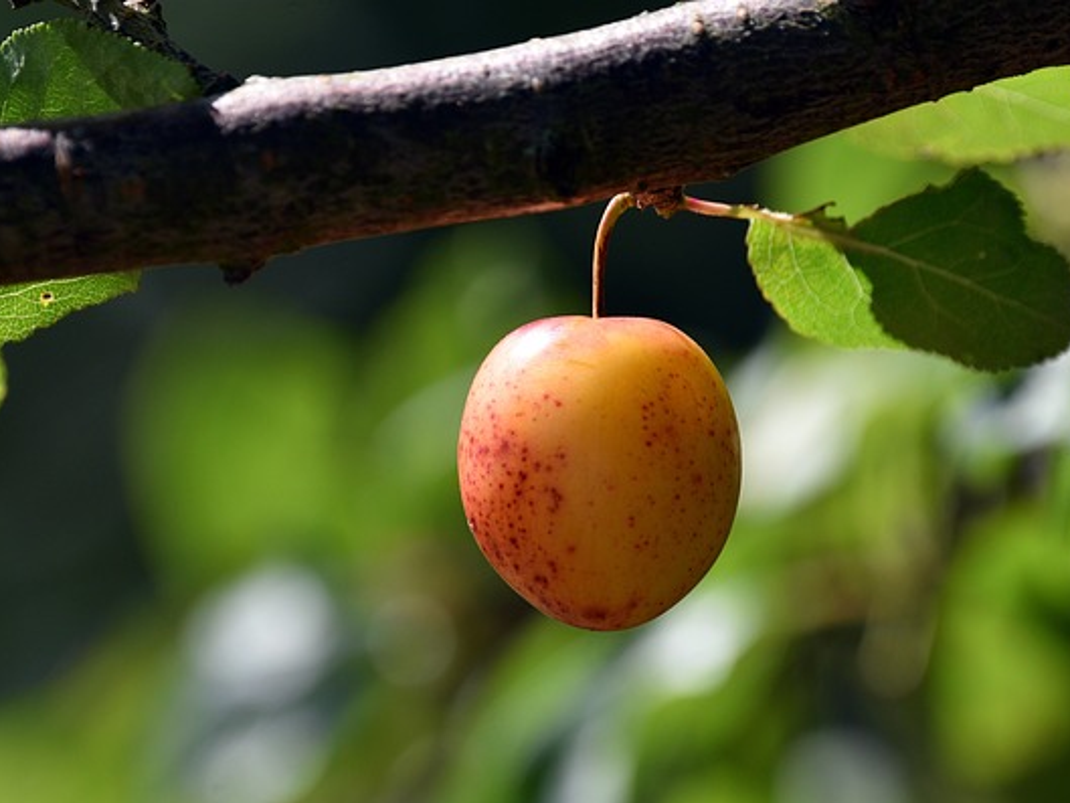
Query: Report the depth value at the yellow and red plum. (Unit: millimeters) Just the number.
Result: 300
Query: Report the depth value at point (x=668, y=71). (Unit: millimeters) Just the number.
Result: 264
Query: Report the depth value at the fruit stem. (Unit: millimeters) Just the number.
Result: 311
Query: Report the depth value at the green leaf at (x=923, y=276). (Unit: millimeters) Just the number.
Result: 309
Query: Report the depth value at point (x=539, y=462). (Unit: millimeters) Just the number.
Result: 301
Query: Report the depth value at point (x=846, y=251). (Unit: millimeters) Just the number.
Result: 311
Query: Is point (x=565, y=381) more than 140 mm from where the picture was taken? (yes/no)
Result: yes
